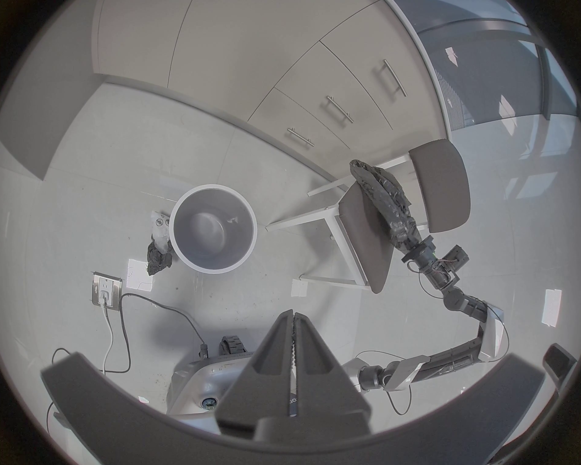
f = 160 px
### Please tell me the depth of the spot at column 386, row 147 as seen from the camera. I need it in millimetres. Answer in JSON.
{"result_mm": 612}

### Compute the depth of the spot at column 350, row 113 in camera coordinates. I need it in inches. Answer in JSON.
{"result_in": 19.3}

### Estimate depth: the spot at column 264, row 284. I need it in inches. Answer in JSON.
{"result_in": 28.1}

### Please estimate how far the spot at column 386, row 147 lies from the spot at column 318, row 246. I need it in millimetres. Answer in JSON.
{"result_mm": 668}

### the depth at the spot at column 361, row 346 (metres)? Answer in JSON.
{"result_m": 1.116}

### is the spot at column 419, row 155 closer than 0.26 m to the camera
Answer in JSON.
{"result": false}

